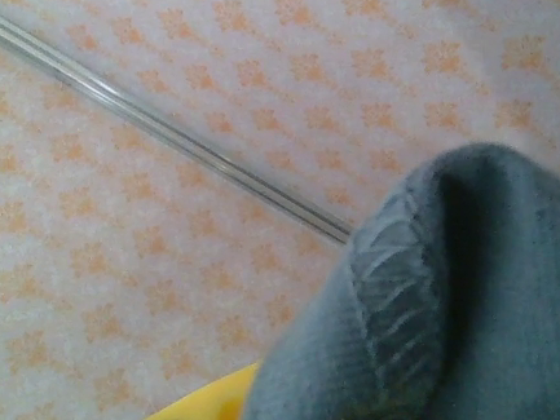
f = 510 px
further back: the spot at <351, 80> or the spot at <100, 277>:
The spot at <100, 277>.
the spot at <47, 96> camera range:
84.2 cm.
lens-to-spot at <355, 96> distance:
70.1 cm.
the spot at <239, 339> compared to the spot at <472, 396>, nearer:
The spot at <472, 396>.
estimated depth of the spot at <36, 279>:
74.5 cm.
